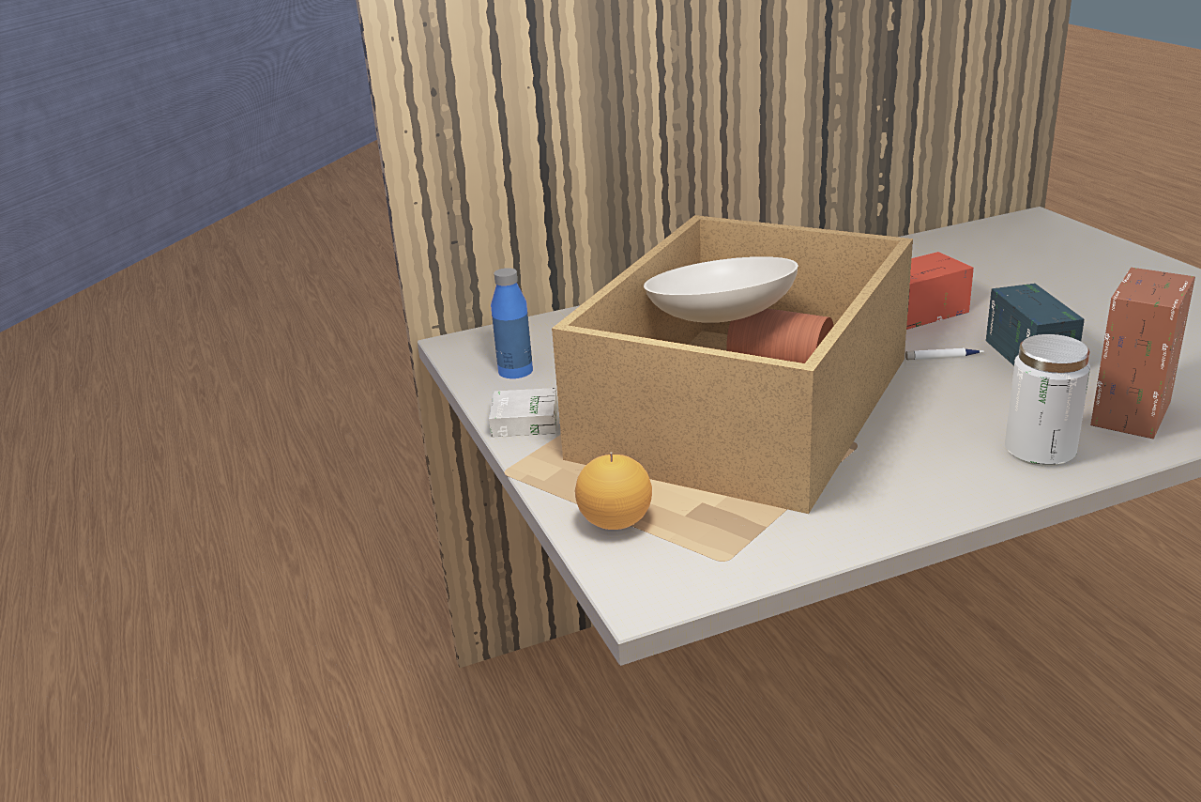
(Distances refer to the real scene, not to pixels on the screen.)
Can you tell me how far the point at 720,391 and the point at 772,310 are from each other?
253 millimetres

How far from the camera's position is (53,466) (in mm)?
2663

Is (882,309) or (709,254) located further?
(709,254)

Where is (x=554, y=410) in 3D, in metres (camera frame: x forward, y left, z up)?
(1.395, 0.057, -0.012)

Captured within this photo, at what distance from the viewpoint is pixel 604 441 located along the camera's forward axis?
129.9 cm

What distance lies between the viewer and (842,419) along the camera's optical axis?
1.27m

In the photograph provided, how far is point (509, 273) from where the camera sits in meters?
1.49

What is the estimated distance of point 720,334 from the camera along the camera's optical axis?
5.304 ft

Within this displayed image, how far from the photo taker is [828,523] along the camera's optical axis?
1.20 meters

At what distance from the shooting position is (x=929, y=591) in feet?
6.77

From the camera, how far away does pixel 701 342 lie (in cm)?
159.8

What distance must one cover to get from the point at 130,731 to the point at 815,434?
1.31 meters

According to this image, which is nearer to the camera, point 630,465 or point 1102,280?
point 630,465

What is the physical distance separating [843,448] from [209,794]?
1.12 meters

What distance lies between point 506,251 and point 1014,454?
2.521 ft

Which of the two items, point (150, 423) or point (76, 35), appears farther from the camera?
point (76, 35)

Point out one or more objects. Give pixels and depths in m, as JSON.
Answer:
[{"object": "bowl", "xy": [722, 281], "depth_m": 1.467}, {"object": "box", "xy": [524, 412], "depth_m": 1.395}]

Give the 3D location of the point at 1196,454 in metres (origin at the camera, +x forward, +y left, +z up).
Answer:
(1.270, -0.666, -0.060)
